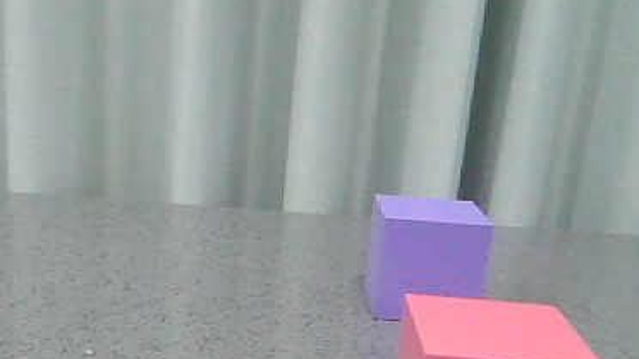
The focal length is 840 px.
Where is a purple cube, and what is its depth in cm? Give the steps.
Location: (430, 243)
Opposite edges: (370, 255), (486, 264)
Size in the image = √((486 - 370)² + (264 - 255)²) = 116 px
Real size ≈ 6.5 cm
Depth = focal length × real size / size in the image = 840 × 6.5 / 116 = 47.1 cm
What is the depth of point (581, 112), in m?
0.717
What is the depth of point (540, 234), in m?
0.691
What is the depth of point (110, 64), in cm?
69.7
